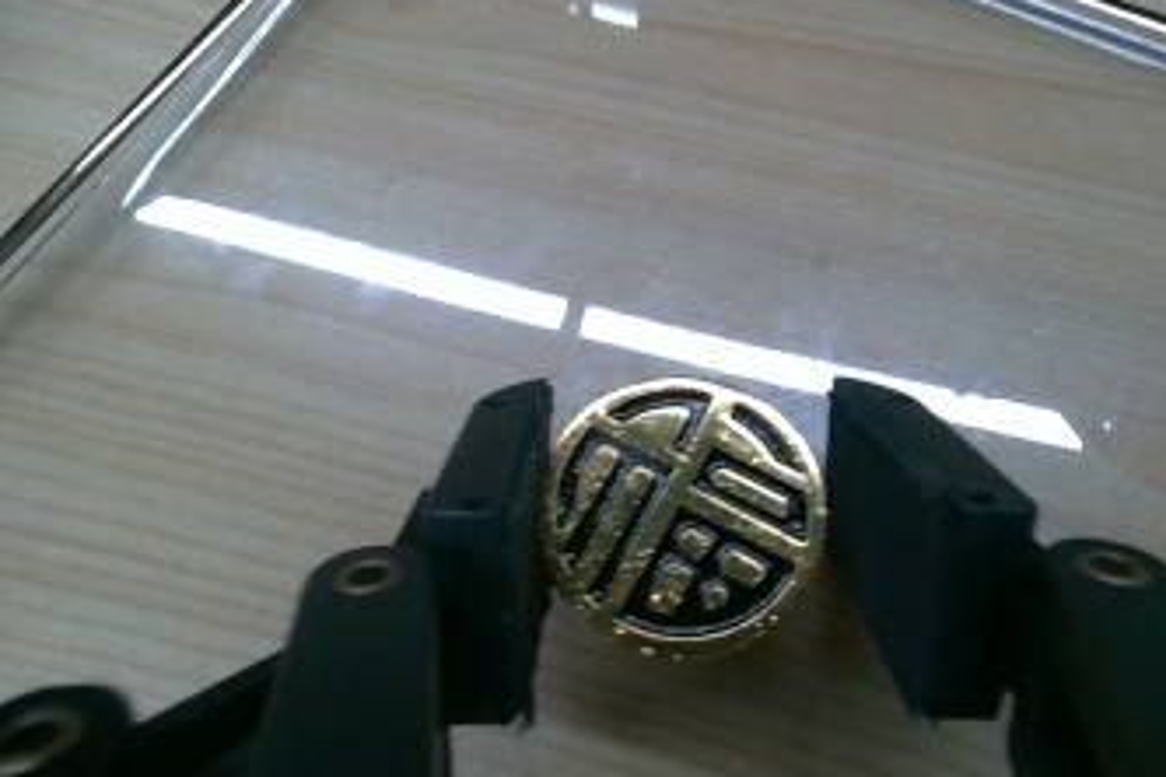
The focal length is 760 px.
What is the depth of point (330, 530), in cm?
11.9
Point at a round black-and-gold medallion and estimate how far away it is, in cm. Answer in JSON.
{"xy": [681, 530], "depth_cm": 8.6}
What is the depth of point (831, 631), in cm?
10.9
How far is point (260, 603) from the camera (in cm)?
11.6
